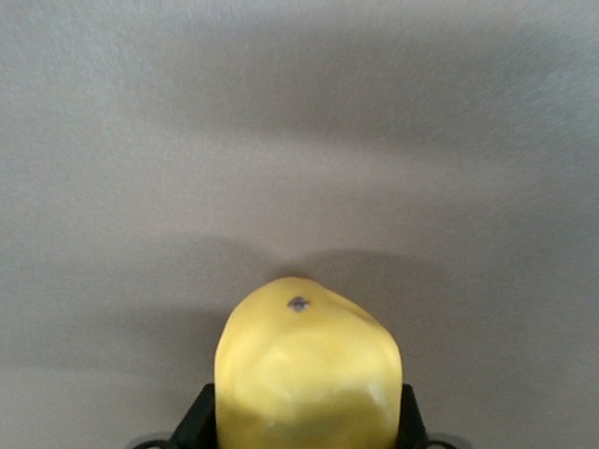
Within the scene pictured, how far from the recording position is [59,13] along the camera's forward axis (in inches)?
5.64

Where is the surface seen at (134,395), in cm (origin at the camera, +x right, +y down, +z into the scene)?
(-6.1, 6.4, 18.1)

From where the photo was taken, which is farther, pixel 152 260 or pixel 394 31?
pixel 152 260

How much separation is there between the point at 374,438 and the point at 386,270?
0.05 m

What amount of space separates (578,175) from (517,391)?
0.267 feet

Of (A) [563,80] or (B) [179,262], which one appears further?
(B) [179,262]

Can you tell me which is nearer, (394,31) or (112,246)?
(394,31)

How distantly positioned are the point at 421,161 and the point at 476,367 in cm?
7.8

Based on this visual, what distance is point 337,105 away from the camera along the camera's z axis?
0.473 feet

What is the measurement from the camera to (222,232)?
0.520 feet

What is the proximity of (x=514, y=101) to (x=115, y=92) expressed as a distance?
0.387ft

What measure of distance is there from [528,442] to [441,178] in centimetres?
11.3

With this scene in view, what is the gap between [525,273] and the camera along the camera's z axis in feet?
0.51

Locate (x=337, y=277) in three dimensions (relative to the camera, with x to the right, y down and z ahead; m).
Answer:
(0.013, 0.018, 0.161)

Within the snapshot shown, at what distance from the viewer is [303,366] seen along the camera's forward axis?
124 mm

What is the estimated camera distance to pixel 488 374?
169 mm

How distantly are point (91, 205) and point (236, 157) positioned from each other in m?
0.05

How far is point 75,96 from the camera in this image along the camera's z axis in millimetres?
149

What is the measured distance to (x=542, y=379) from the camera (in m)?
0.17

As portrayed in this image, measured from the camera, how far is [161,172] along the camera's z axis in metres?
0.15

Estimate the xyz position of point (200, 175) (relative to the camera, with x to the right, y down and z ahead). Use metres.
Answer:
(-0.030, -0.015, 0.154)
